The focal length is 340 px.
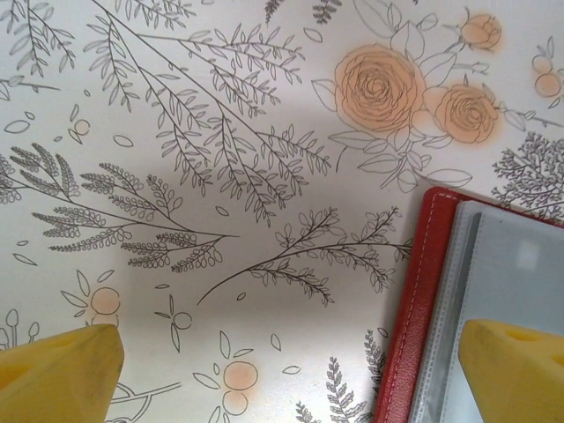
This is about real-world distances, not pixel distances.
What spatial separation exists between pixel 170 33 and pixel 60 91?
4.9 centimetres

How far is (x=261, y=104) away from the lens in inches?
5.55

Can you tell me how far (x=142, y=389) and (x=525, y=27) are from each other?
0.738ft

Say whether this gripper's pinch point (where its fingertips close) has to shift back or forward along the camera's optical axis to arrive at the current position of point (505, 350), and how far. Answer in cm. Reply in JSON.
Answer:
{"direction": "back", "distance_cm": 1.8}

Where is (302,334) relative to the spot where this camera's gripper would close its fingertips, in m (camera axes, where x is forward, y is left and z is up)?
(0.040, -0.005, -0.013)

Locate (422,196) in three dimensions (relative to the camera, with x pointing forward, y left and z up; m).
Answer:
(0.144, -0.058, 0.007)

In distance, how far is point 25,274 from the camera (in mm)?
126

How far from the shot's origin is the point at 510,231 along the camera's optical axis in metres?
0.146

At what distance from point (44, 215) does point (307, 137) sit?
0.106m

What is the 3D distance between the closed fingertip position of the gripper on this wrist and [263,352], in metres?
0.044

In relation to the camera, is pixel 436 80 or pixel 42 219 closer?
pixel 42 219

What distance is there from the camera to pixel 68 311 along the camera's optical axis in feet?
0.414

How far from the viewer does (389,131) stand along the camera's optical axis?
146 mm

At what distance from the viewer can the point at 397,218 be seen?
0.142 m

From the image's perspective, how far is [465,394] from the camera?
0.138 metres

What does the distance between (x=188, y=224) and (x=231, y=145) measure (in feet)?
0.117

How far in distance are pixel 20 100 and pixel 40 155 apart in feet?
0.077

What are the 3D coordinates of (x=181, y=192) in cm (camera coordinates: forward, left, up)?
(13.5, 4.0, 0.8)

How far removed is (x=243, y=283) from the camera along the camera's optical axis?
0.438 ft

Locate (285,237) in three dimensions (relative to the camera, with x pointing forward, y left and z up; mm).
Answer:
(137, 0, -10)

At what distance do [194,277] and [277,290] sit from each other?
0.032 meters

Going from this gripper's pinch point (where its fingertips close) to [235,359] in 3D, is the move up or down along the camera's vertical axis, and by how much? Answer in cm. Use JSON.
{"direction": "down", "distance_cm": 2.2}

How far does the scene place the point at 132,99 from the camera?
13.6 cm
